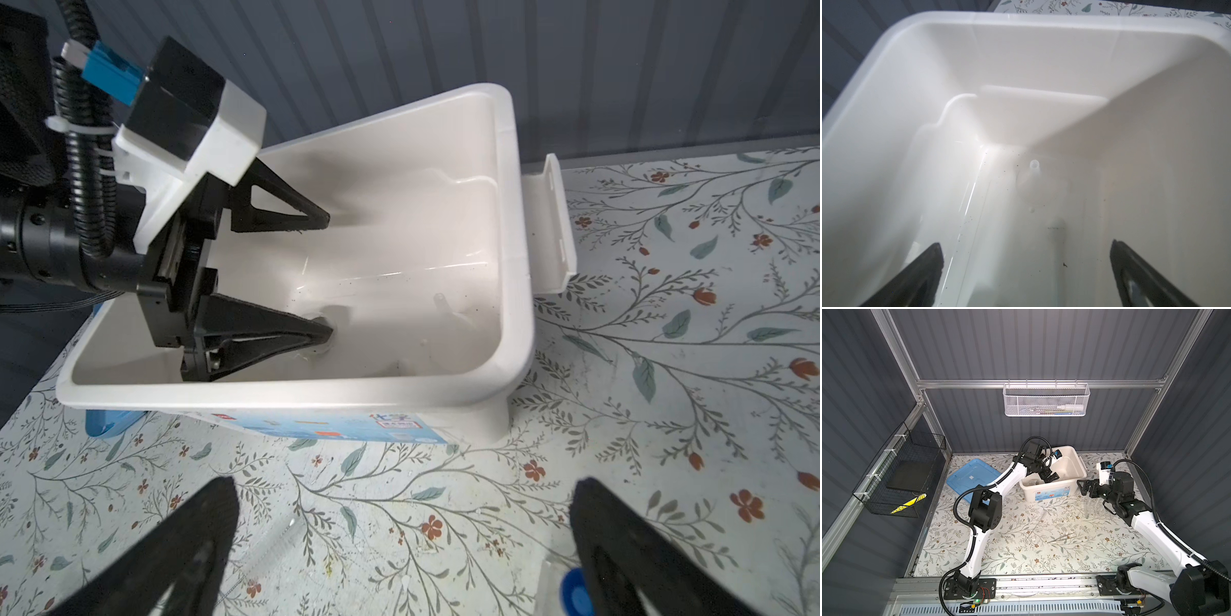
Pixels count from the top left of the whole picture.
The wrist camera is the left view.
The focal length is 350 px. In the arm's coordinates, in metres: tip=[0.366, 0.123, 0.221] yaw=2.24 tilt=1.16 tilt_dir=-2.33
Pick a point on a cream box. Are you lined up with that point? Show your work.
Cream box: pixel (303, 397)
Spot straight below the gripper: (490, 553)
Error right in the image ≈ -0.062 m
Error up in the image ≈ 0.052 m
Image right, in the arm's axes = (cos(yaw), sin(yaw)) = (cos(2.24), sin(2.24)) = (-0.620, 0.784)
Image up, in the arm's axes = (-sin(yaw), cos(yaw)) = (-0.784, -0.620)
Move = error right * image right + error up * image up = -0.062 * (-0.620, 0.784) + 0.052 * (-0.784, -0.620) = (-0.002, -0.081) m
New position = tip + move = (0.366, 0.123) + (-0.002, -0.081) = (0.364, 0.042) m
Length of the move = sqrt((-0.002)^2 + (-0.081)^2) = 0.081 m
Lined up (within 0.02 m)? 0.081 >= 0.02, so no
